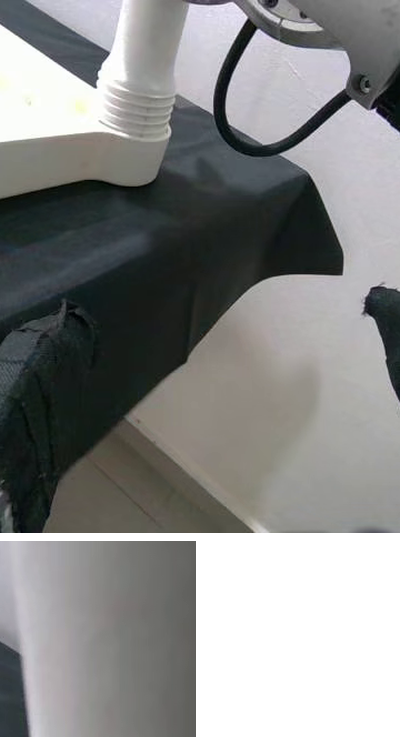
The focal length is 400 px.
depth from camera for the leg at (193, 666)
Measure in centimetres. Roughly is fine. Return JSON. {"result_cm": 4}
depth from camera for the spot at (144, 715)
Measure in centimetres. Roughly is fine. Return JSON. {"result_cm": 5}
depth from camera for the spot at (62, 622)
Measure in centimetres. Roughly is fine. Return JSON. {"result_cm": 5}
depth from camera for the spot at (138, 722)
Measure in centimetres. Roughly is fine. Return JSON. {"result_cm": 5}
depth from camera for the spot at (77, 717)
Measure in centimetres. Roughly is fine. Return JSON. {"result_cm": 5}
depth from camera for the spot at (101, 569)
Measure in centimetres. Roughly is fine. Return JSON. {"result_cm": 4}
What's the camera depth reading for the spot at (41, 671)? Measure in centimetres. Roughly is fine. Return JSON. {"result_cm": 5}
